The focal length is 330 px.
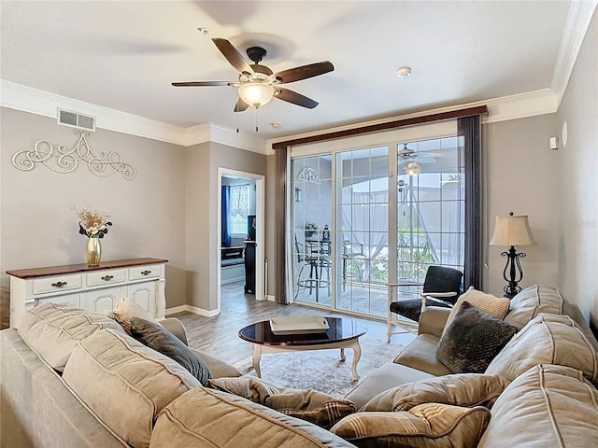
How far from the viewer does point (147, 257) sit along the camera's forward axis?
4555 millimetres

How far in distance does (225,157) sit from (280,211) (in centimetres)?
123

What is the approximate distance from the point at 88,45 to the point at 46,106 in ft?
5.02

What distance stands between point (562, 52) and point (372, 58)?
58.0 inches

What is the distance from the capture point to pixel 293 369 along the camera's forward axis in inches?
118

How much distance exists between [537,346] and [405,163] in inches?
135

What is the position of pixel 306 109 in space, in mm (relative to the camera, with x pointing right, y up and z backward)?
(98, 1414, -4086)

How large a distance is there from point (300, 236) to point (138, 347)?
4.30 metres

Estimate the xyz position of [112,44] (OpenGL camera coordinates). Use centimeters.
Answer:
(-145, 140, -257)

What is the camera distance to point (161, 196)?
4.75m

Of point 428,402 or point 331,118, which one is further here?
point 331,118

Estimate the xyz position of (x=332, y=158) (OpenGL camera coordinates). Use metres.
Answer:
(0.50, 1.00, -5.03)

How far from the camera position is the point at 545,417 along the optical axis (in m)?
0.72

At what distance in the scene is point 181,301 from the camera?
498 centimetres

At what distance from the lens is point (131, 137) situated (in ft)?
14.4

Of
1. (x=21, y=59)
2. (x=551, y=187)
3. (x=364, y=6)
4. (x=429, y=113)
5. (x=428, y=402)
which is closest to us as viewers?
(x=428, y=402)

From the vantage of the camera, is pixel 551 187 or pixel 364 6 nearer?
pixel 364 6

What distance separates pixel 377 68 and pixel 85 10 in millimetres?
2263

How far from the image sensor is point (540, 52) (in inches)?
105

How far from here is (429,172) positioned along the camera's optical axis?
4.23 metres

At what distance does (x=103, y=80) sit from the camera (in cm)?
324

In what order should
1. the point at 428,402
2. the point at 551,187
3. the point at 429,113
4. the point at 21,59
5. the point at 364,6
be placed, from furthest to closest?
the point at 429,113
the point at 551,187
the point at 21,59
the point at 364,6
the point at 428,402
